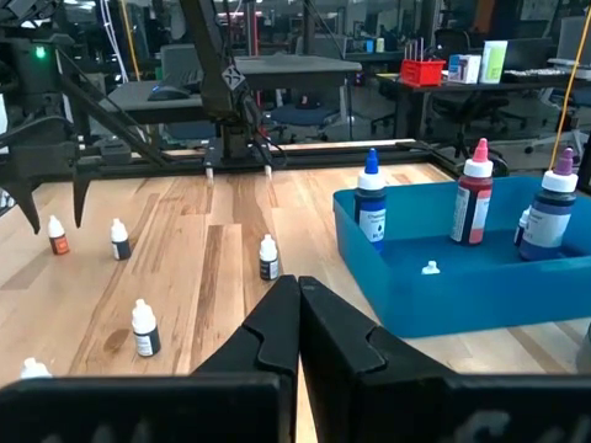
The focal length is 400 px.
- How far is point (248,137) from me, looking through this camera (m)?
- From where the picture was taken, point (248,137) is about 0.73 m away.
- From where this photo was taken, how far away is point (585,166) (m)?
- From the lens, point (585,166) is about 3.20 m away.
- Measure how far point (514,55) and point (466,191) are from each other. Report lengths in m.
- Point (514,55) and point (466,191) sit about 2.95 m from each other.
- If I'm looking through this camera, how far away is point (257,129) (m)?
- Point (257,129) lies at roughly 0.72 m from the camera.
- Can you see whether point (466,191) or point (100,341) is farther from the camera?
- When point (466,191) and point (100,341) are compared by camera distance, the farther is point (466,191).
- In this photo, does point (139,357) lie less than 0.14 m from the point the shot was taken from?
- no
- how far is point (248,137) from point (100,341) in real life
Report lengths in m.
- In the real scene, point (100,341) and point (248,137) are separated by 0.49 m, point to point.
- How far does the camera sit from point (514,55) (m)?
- In this image, the depth of point (514,55) is roughly 2.88 m.
